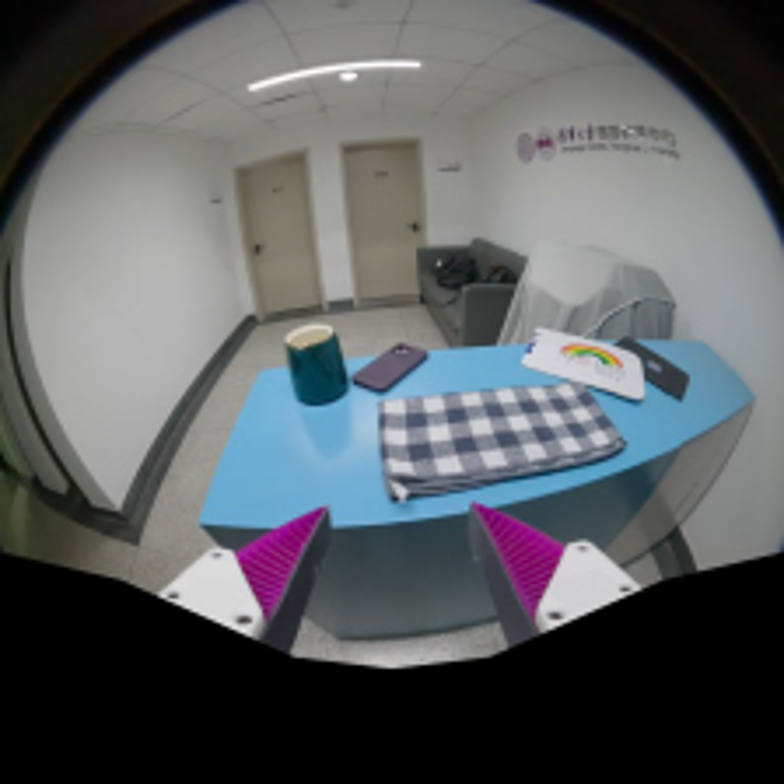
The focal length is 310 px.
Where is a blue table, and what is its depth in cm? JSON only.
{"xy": [288, 463], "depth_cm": 42.0}
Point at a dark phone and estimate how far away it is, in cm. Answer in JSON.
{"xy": [390, 365], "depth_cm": 61.0}
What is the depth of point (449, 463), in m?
0.389
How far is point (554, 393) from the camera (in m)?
0.488
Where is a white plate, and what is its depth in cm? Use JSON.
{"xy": [603, 358], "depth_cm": 58.3}
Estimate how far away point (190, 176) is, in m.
1.912
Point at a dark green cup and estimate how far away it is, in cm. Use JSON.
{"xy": [313, 362], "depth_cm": 49.2}
